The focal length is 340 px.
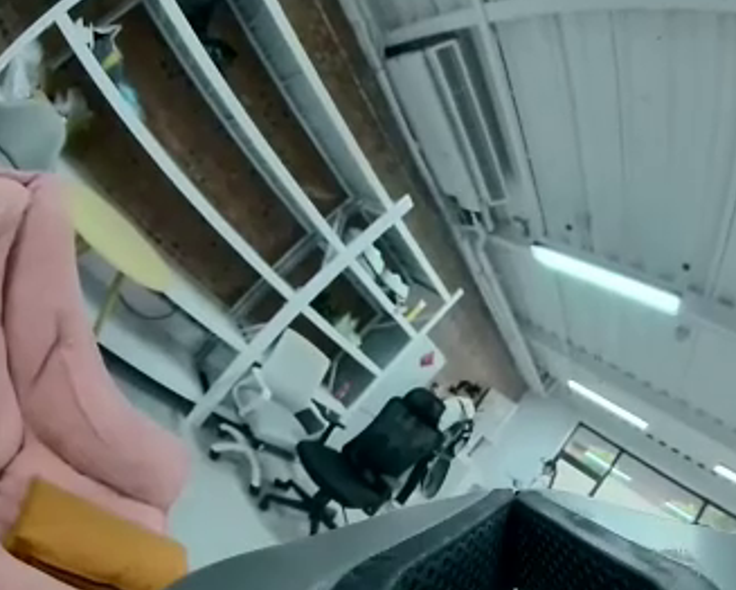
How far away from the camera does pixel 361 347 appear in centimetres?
328.1

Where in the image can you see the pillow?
(93,539)

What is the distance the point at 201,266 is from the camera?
260.2 centimetres

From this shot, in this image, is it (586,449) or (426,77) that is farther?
(586,449)

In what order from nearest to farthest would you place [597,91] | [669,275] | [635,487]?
[597,91]
[669,275]
[635,487]

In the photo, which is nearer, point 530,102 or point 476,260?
point 530,102

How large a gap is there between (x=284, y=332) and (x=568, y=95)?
7.783 feet

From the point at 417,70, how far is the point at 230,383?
2436mm

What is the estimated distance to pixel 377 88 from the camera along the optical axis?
8.816 ft

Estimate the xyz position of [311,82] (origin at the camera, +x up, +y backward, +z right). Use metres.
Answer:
(1.179, -1.878, -0.378)

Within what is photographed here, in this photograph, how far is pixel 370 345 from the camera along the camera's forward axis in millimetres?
3228

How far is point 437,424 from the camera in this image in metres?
2.29

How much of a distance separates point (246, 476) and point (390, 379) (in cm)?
138.7

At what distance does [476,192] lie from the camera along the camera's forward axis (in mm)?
2769

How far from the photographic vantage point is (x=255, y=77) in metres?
2.29

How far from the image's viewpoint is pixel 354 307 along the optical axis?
3299 mm

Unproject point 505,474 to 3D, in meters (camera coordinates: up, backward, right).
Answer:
(-3.035, -4.949, 2.118)

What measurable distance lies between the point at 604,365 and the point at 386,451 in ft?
10.18
